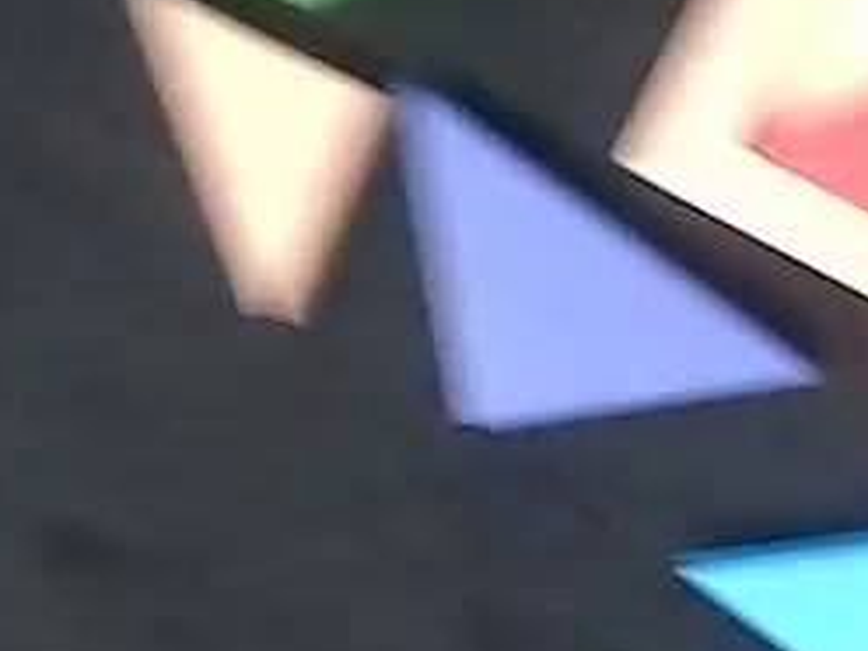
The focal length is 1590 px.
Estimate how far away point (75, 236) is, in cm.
23.5
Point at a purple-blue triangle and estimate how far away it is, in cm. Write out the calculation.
Pixel: (558, 278)
Edge pixels: (460, 422), (620, 218)
Apparent span = sqrt((620 - 460)^2 + (422 - 218)^2) = 259 px
Actual span ≈ 3.6 cm
Distance from the camera = focal length * actual span / apparent span = 1590 * 3.6 / 259 = 22.1 cm
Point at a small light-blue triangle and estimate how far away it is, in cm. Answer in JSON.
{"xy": [855, 631], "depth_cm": 21.7}
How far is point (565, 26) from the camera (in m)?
0.211
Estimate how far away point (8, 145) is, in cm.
23.3
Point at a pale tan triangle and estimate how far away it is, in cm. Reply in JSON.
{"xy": [264, 141], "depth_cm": 21.7}
